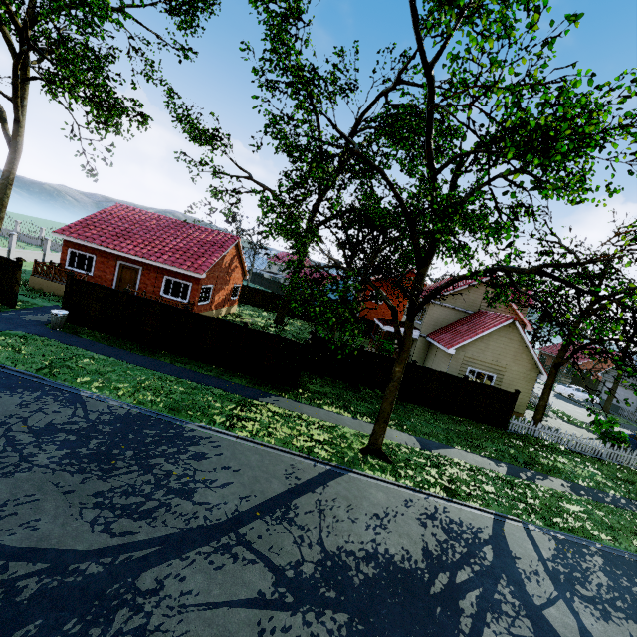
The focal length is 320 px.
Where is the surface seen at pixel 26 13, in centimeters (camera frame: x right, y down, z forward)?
(-1786, -1865, 1947)

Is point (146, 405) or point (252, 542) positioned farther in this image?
point (146, 405)

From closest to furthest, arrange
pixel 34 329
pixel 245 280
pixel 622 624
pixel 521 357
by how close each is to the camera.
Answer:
pixel 622 624, pixel 34 329, pixel 521 357, pixel 245 280

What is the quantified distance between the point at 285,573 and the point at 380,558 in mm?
2399

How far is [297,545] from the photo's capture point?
281 inches

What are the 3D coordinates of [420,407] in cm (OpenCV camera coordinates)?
(588, 513, 1836)

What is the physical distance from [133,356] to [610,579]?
60.4 ft

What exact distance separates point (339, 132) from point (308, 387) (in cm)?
1147

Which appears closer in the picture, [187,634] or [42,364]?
[187,634]

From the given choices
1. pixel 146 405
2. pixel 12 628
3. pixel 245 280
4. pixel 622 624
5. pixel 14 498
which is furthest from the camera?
pixel 245 280

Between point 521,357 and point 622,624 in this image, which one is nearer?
point 622,624

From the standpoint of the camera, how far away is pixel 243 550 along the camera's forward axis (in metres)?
6.66

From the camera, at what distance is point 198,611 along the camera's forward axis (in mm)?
5344

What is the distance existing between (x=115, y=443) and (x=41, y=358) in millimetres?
6205

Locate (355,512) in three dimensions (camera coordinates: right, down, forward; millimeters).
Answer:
(1027, 5328, 8766)

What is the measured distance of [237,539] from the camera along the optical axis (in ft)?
22.6

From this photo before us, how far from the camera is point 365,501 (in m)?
9.34

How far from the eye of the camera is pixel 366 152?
23.5m

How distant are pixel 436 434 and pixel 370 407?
10.9ft

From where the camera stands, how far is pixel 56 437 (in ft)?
27.5

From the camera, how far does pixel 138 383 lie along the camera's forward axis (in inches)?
484

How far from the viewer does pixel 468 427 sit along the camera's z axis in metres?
17.3

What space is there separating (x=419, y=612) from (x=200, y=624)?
424cm
